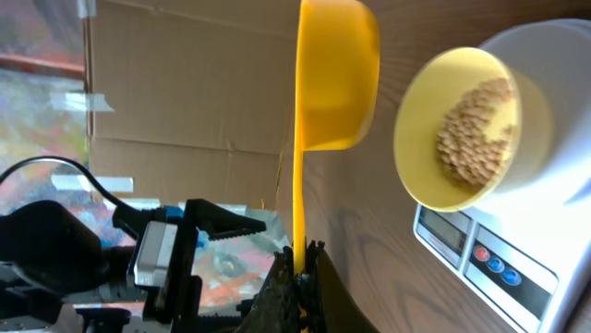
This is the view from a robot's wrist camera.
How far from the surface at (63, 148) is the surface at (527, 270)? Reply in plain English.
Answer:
As the crow flies, the surface at (527, 270) to the surface at (63, 148) is 1110 millimetres.
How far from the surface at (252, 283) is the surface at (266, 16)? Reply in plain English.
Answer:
As the crow flies, the surface at (266, 16) to the surface at (252, 283) is 973 millimetres.
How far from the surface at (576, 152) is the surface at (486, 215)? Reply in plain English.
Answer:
As the crow flies, the surface at (486, 215) to the surface at (576, 152) is 86 millimetres.
